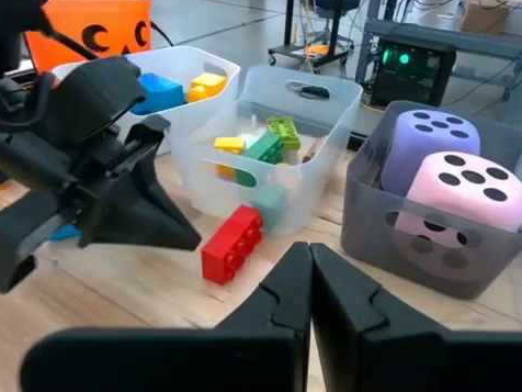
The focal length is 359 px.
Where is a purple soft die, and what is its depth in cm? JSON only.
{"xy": [429, 141], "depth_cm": 33.2}
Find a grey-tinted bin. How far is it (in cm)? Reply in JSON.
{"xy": [426, 260], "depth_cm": 28.3}
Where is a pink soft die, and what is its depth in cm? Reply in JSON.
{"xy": [465, 193], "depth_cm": 26.1}
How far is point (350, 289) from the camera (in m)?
0.07
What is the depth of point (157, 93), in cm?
41.7
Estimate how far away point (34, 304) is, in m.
0.26
